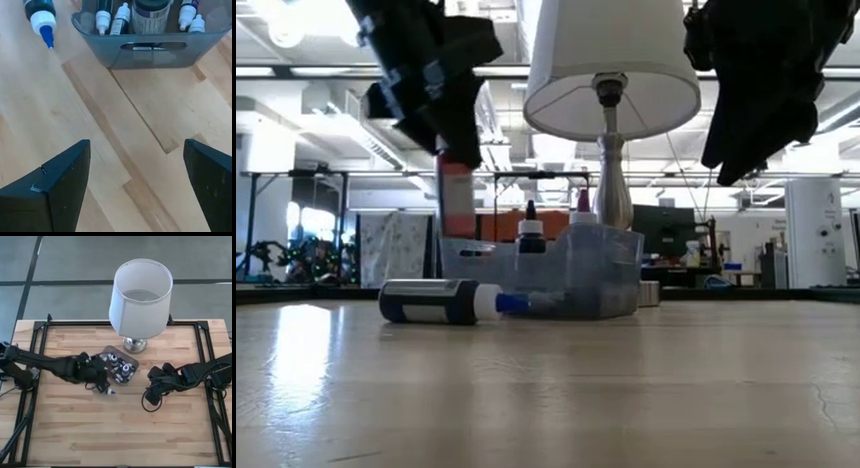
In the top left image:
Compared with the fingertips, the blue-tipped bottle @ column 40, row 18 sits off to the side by 102 millimetres left.
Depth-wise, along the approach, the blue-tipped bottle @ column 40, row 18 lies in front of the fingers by 161 millimetres.
